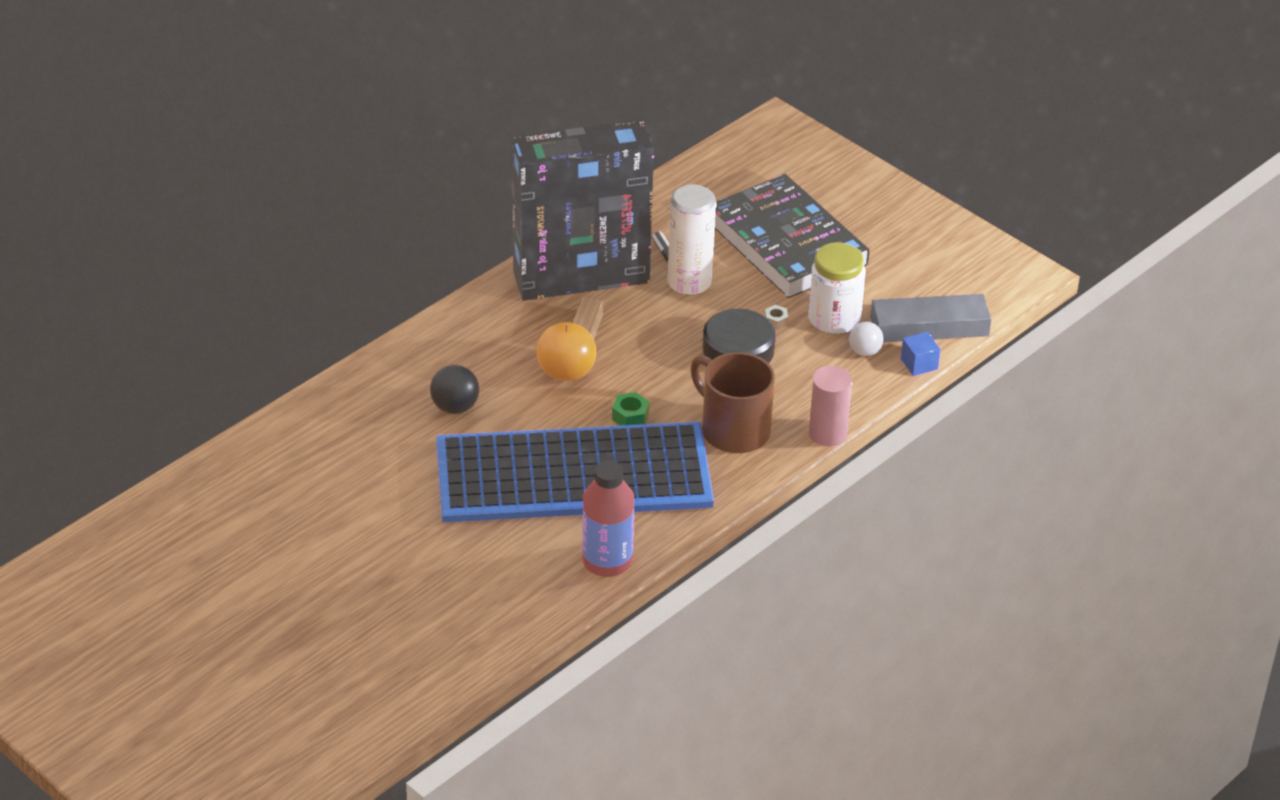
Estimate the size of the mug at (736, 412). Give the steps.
Physical size ≈ 11.3 cm
Edges: (730, 353), (741, 452)
Size in the image = √((741 - 730)² + (452 - 353)²) = 100 px
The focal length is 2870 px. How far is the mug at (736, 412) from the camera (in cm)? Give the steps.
Depth = focal length × physical size / size in the image = 2870 × 11.3 / 100 = 324.3 cm
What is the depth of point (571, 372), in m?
3.305
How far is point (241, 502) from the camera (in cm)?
318.0
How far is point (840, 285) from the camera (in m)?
3.353
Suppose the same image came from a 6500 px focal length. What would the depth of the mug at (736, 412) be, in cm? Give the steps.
Depth = focal length × physical size / size in the image = 6500 × 11.3 / 100 = 734.5 cm
